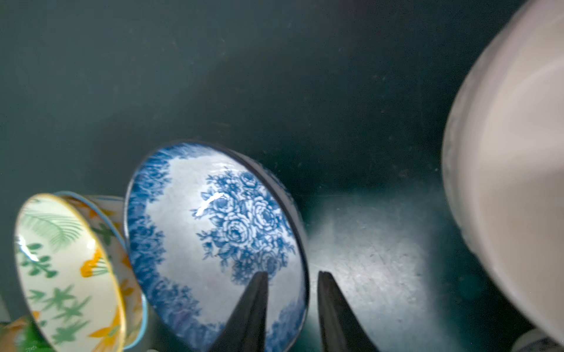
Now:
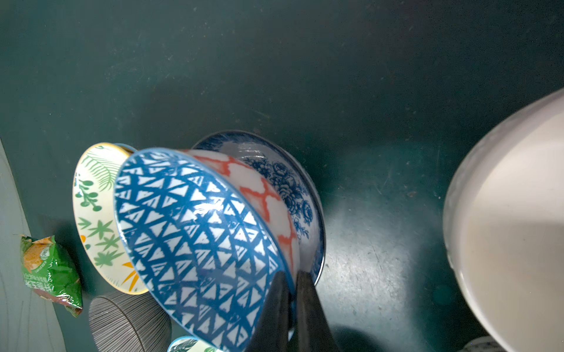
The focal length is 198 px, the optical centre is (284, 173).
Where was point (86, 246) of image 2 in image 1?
[41, 323]
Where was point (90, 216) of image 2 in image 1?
[44, 285]
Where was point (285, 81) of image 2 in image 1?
[238, 82]
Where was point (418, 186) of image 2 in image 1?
[408, 162]
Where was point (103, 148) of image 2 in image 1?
[41, 202]
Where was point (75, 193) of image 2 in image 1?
[21, 262]
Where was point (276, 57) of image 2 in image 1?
[223, 58]
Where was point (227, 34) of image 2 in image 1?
[168, 48]
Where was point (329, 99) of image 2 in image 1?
[287, 89]
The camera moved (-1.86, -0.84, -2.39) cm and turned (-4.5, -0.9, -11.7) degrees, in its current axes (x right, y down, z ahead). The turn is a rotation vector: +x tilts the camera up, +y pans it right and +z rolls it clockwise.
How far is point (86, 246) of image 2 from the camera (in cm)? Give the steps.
Match in image 1: (41, 323)
Lens distortion: small, but non-square pixels can throw off triangulation
Depth by eye ≈ 18.8 cm
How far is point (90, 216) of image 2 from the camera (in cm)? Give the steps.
Match in image 1: (44, 285)
Lens distortion: small, but non-square pixels can throw off triangulation
Depth by eye ≈ 19.0 cm
